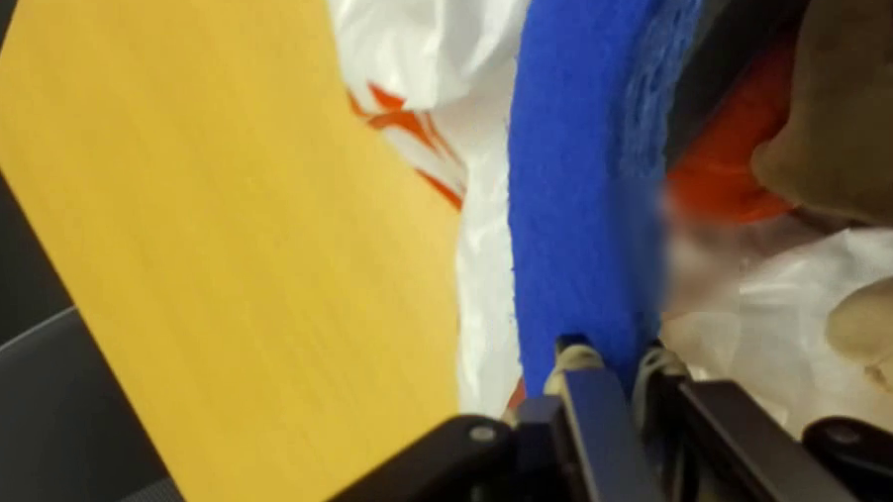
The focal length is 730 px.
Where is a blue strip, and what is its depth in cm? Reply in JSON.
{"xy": [581, 151], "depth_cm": 15.7}
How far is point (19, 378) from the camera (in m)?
0.726
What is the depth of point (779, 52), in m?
0.257
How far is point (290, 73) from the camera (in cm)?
47.8
